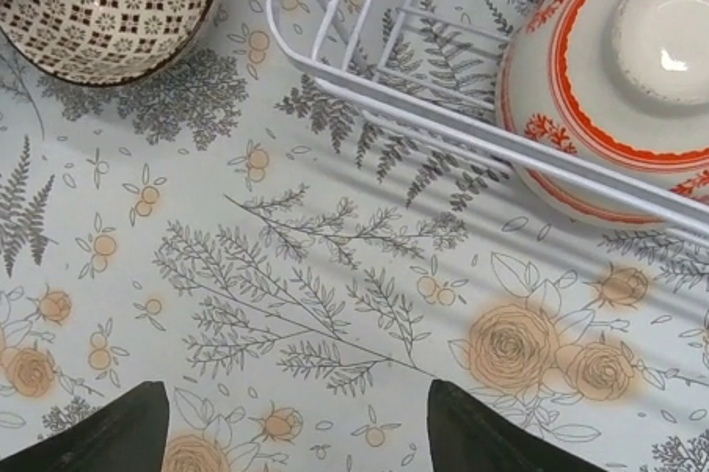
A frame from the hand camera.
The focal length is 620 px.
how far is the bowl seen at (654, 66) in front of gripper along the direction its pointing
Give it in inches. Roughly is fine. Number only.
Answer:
4
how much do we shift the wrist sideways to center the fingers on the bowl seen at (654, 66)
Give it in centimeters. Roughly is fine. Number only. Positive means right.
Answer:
12
